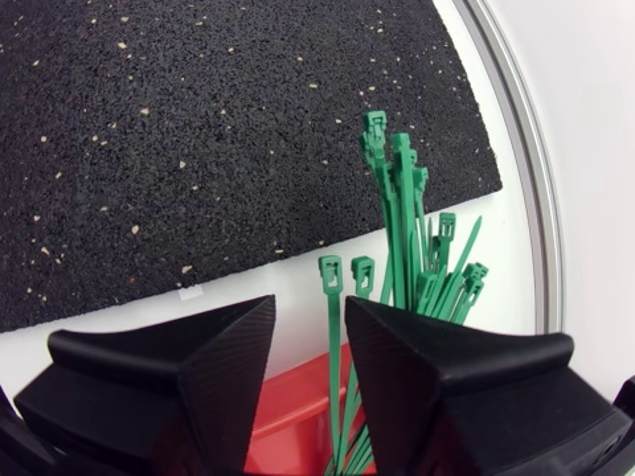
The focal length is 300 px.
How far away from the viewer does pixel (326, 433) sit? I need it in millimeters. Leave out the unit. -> 201
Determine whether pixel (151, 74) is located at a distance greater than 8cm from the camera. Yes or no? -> yes
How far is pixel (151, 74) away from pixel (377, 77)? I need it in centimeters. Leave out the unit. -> 17
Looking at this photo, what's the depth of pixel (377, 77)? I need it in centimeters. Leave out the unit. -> 22
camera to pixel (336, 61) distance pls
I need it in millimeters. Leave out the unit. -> 203
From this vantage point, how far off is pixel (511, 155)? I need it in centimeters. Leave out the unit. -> 32
